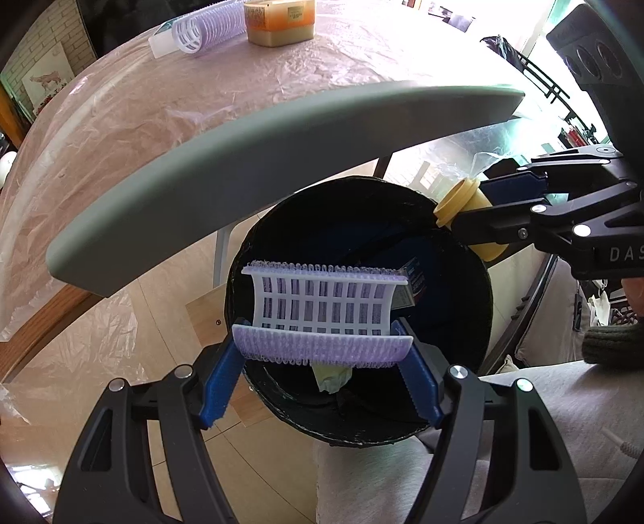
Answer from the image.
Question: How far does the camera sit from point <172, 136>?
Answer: 8.4 centimeters

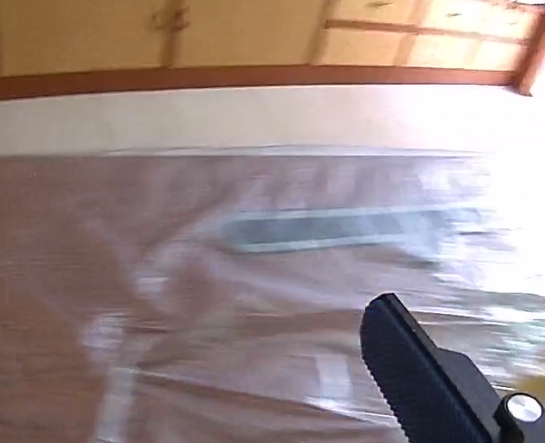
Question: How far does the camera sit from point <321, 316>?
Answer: 28.1 centimeters

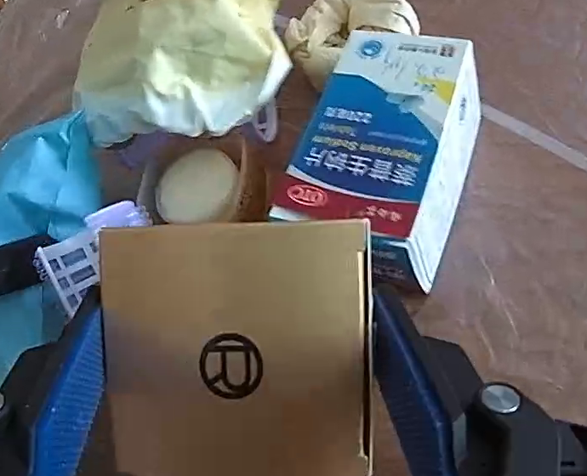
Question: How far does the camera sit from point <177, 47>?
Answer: 17.3 centimeters

